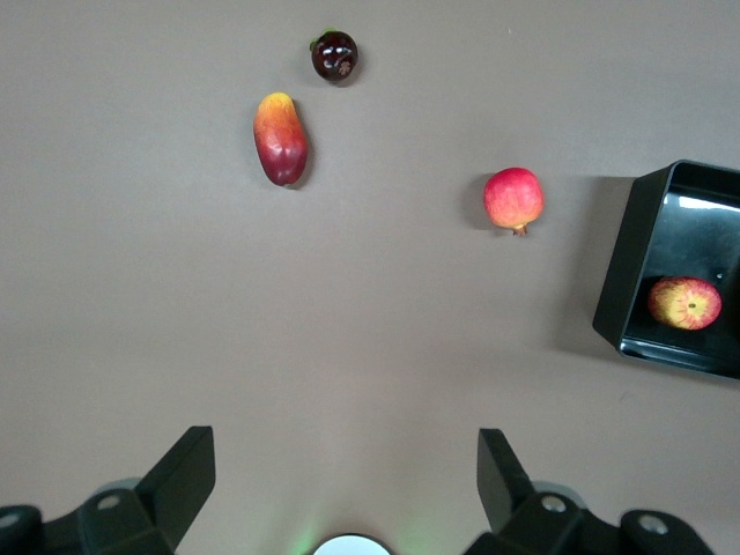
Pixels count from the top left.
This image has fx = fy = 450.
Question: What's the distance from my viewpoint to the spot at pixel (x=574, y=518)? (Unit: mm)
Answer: 99 mm

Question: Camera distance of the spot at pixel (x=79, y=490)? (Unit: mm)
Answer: 738 mm

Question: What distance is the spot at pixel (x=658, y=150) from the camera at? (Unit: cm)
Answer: 60.6 cm

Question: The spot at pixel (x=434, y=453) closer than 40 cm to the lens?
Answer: no

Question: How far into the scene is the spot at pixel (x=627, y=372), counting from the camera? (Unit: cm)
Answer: 65.0 cm

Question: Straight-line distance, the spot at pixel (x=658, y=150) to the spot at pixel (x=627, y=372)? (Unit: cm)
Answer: 31.5 cm

